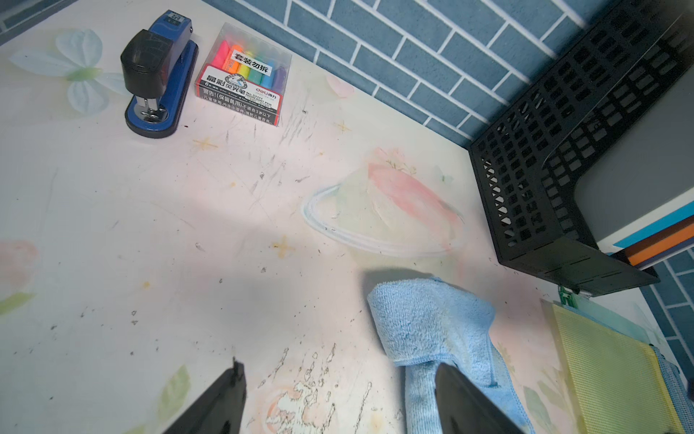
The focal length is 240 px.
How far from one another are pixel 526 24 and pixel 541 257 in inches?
13.21

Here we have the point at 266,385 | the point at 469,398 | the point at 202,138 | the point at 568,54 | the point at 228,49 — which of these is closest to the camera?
the point at 469,398

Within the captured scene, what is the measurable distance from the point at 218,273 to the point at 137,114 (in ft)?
0.543

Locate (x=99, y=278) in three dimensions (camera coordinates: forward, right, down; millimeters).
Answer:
(178, -176, 31)

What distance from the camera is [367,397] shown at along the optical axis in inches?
8.60

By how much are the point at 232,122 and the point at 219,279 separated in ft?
0.586

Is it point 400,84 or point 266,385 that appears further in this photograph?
point 400,84

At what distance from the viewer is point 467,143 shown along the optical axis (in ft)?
1.733

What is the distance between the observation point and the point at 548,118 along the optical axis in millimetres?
373

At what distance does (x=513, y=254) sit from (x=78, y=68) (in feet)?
1.853

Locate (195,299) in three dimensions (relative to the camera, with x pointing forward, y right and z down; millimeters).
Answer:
(197, -116, 50)

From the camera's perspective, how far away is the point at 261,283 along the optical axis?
0.223 meters

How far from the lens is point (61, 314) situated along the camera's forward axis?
0.531 ft

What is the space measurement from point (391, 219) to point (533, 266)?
0.248 m

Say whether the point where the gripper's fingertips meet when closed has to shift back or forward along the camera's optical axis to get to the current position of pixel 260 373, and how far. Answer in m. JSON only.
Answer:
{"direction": "forward", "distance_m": 0.098}

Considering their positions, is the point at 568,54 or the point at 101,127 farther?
the point at 568,54

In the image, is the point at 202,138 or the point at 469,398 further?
the point at 202,138

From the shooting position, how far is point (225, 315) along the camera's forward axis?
0.659ft

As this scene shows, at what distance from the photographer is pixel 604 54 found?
324 millimetres

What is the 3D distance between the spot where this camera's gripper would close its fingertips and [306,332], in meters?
0.134

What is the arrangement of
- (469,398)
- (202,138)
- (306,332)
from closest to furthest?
1. (469,398)
2. (306,332)
3. (202,138)

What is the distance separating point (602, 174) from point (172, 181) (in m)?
0.560

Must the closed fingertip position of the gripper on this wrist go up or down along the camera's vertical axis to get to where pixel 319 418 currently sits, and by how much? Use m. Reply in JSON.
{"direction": "down", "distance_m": 0.090}

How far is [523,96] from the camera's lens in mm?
430

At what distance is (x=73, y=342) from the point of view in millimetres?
158

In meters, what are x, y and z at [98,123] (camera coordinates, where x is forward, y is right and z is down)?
(0.225, -0.222, -0.095)

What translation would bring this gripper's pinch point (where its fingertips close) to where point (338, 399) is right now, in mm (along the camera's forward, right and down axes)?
(113, -1, 83)
